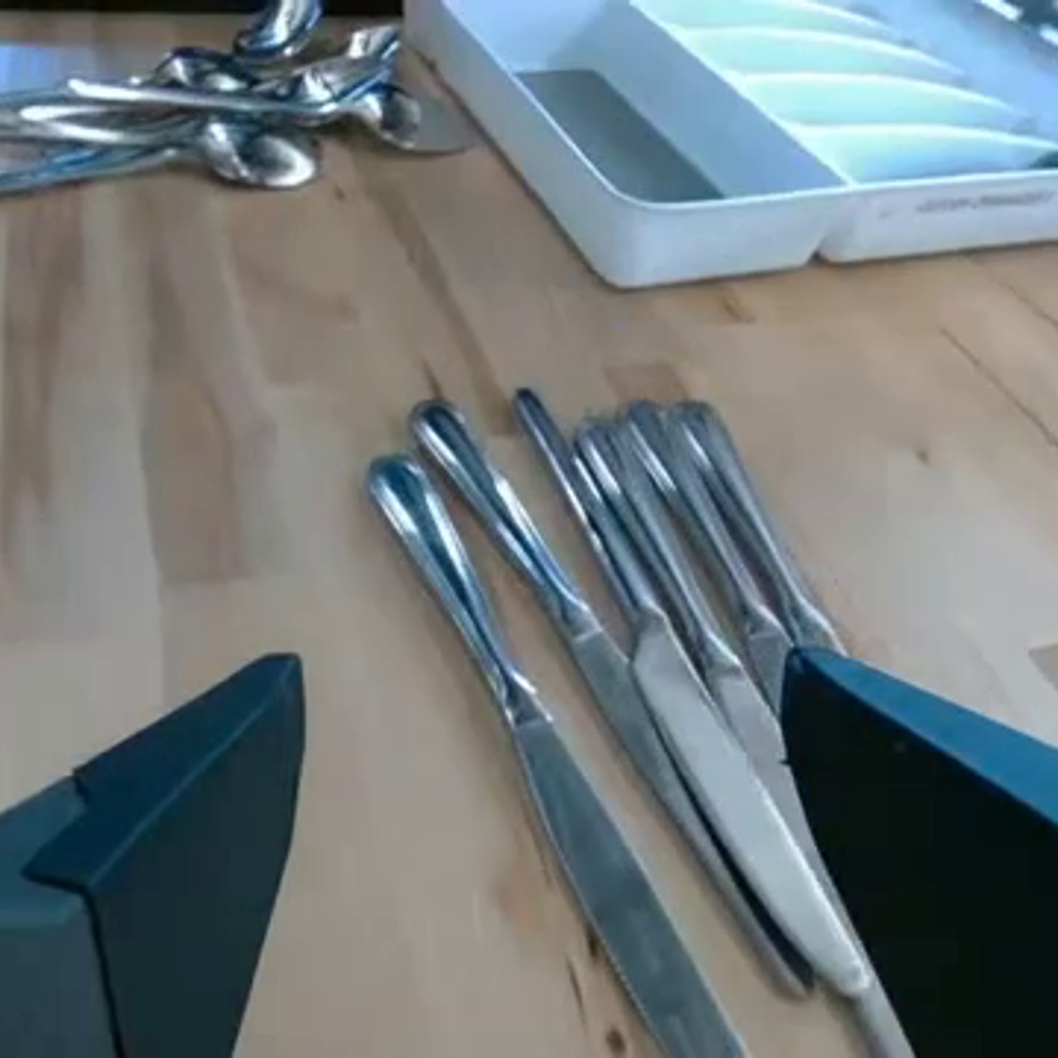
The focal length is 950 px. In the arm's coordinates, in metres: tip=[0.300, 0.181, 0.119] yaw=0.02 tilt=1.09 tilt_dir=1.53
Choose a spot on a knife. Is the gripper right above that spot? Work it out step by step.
Knife: pixel (656, 971)
Going straight down, the gripper lands at: (448, 1020)
Offset right in the picture ≈ 0.049 m
Offset up in the picture ≈ 0.012 m
Picture right, in the arm's axes = (cos(yaw), sin(yaw)) = (cos(0.02), sin(0.02)) = (1.000, 0.020)
Picture up, in the arm's axes = (-sin(yaw), cos(yaw)) = (-0.020, 1.000)
Move = offset right × picture right + offset up × picture up = 0.049 × (1.000, 0.020) + 0.012 × (-0.020, 1.000) = (0.049, 0.013) m
Goal = tip + move = (0.300, 0.181) + (0.049, 0.013) = (0.349, 0.194) m
Length of the move = √(0.049² + 0.013²) = 0.051 m
Lined up (within 0.02 m)? 0.051 ≥ 0.02, so no
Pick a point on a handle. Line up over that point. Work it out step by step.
Handle: pixel (401, 489)
Going straight down, the gripper lands at: (448, 1020)
Offset right in the picture ≈ -0.018 m
Offset up in the picture ≈ 0.161 m
Picture right, in the arm's axes = (cos(yaw), sin(yaw)) = (cos(0.02), sin(0.02)) = (1.000, 0.020)
Picture up, in the arm's axes = (-sin(yaw), cos(yaw)) = (-0.020, 1.000)
Move = offset right × picture right + offset up × picture up = -0.018 × (1.000, 0.020) + 0.161 × (-0.020, 1.000) = (-0.021, 0.161) m
Goal = tip + move = (0.300, 0.181) + (-0.021, 0.161) = (0.279, 0.342) m
Length of the move = √((-0.021)² + 0.161²) = 0.162 m
Lined up to begin with (within 0.02 m)? 0.162 ≥ 0.02, so no
